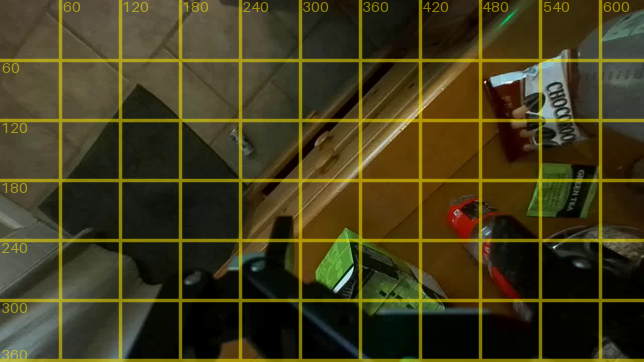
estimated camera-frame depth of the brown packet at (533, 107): 37 centimeters
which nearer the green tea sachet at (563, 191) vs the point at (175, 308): the point at (175, 308)
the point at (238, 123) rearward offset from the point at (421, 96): 87 centimeters
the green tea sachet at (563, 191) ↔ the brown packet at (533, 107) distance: 13 centimeters
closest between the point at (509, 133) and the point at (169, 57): the point at (509, 133)
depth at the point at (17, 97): 121 centimeters
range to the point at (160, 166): 129 centimeters
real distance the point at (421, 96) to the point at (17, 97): 139 centimeters
